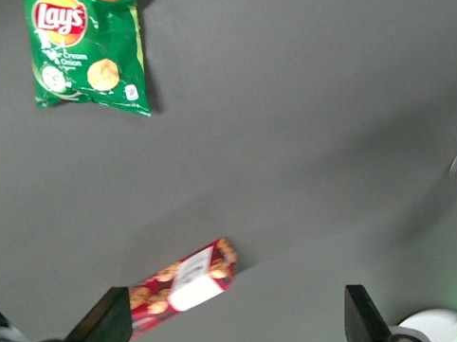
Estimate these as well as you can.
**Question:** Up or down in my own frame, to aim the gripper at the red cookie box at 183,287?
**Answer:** down

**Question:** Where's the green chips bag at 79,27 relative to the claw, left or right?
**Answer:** left

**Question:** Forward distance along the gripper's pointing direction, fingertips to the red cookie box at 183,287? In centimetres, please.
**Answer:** 36.4 cm

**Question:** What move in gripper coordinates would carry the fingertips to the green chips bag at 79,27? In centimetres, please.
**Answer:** left: 20.2 cm / up: 17.3 cm / forward: 30.3 cm

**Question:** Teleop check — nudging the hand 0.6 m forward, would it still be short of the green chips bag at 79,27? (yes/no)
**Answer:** no

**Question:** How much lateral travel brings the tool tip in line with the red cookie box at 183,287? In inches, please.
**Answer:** left: 4.1 in

